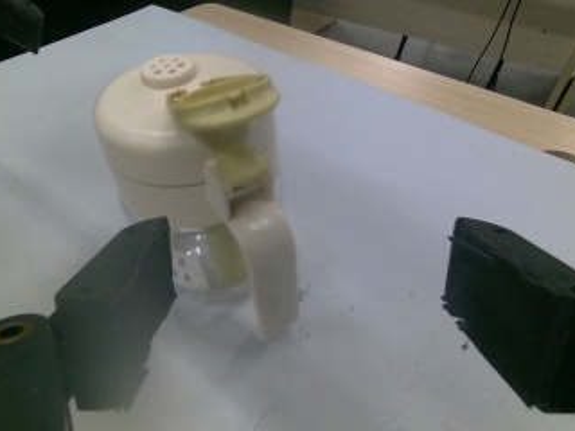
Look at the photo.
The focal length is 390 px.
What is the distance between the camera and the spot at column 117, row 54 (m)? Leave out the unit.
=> 0.450
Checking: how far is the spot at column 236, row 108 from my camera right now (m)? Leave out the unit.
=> 0.119
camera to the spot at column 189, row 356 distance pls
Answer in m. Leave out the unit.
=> 0.203
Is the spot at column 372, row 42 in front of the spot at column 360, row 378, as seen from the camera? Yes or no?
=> No.
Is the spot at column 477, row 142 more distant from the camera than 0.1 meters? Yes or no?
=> Yes.
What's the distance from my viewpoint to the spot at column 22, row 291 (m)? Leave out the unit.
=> 0.231
